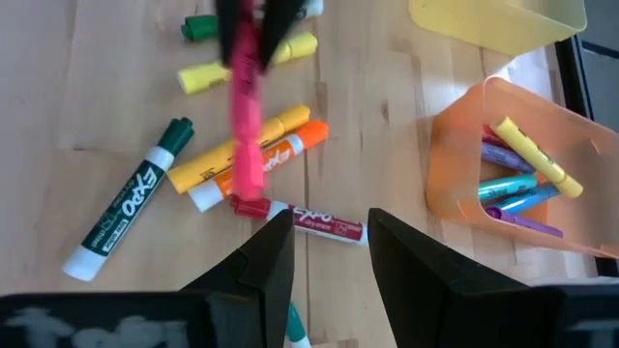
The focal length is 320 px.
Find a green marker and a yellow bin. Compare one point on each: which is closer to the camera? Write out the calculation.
Green marker: at (89, 256), depth ~ 18.5 cm
Yellow bin: at (510, 27), depth ~ 32.4 cm
Comparison: 18.5 < 32.4
Answer: green marker
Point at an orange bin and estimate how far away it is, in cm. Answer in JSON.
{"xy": [578, 143], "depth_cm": 33.2}
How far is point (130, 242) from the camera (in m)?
0.209
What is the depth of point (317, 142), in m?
0.261
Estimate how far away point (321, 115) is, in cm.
27.9
